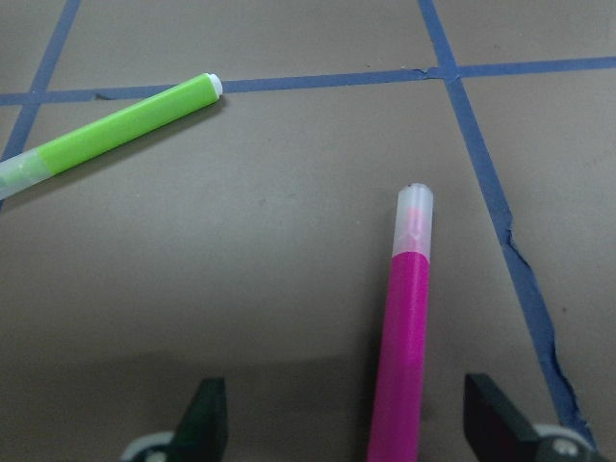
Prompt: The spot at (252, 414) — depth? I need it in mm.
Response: The depth is 161 mm.

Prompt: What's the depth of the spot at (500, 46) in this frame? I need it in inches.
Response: It's roughly 10.6 in from the lens.

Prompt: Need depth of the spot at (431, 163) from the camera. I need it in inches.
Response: It's roughly 8.7 in from the lens.

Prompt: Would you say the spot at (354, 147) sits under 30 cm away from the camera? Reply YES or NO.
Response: YES

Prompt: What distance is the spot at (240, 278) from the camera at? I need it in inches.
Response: Maybe 7.5 in.

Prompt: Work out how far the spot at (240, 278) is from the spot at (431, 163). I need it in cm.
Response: Roughly 10.9 cm in a straight line.

